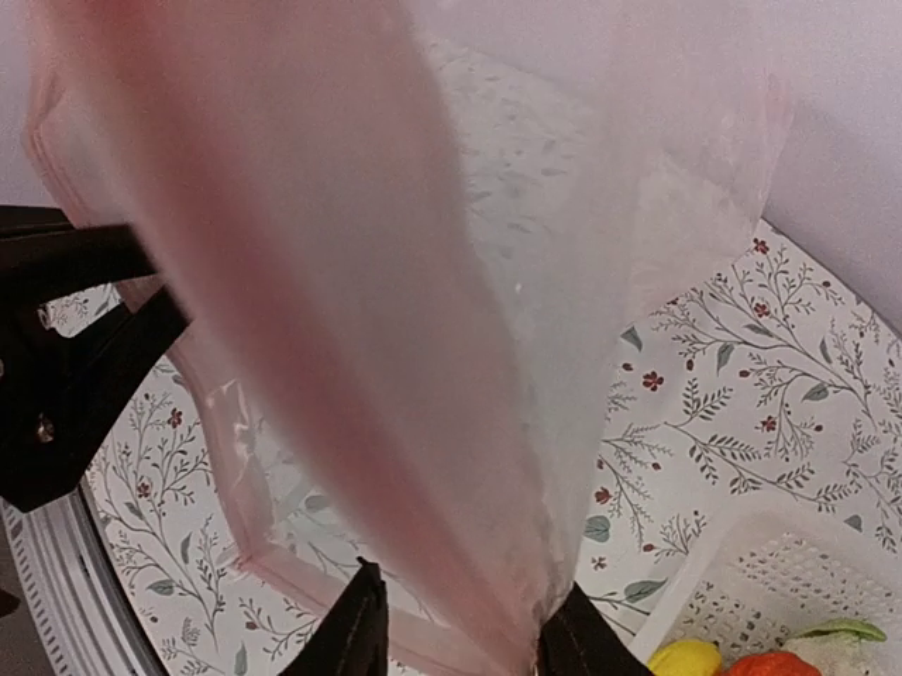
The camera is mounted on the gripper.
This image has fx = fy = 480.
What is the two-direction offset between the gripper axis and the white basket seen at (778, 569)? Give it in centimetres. Go 24.2 centimetres to the right and 18.6 centimetres down.
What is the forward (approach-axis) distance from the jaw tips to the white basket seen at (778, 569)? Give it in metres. 0.108 metres along the approach axis.
